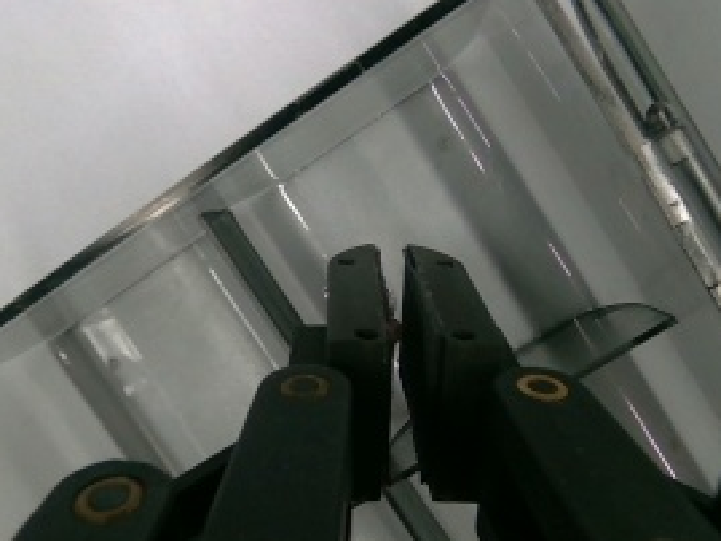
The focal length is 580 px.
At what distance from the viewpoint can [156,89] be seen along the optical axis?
0.400ft

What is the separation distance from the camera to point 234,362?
5.04 inches

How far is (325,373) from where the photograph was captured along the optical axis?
0.230 ft

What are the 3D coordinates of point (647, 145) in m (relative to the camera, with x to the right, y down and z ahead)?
(0.038, -0.017, 0.079)

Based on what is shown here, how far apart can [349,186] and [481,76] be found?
3.4cm

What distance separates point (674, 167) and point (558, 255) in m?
0.044

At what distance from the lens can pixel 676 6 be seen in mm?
115

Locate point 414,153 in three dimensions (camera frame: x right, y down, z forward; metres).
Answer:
(0.011, -0.024, 0.121)

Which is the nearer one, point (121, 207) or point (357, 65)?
point (357, 65)

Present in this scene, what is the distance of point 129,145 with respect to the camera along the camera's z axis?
4.88 inches

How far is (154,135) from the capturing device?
0.405 feet

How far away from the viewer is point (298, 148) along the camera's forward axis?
0.103 metres

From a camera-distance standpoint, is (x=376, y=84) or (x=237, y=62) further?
(x=237, y=62)

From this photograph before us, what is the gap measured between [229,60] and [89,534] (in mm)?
98

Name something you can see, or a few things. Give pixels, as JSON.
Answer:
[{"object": "box", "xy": [178, 228]}]

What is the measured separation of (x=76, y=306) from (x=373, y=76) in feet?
0.270

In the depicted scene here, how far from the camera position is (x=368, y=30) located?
0.388 feet
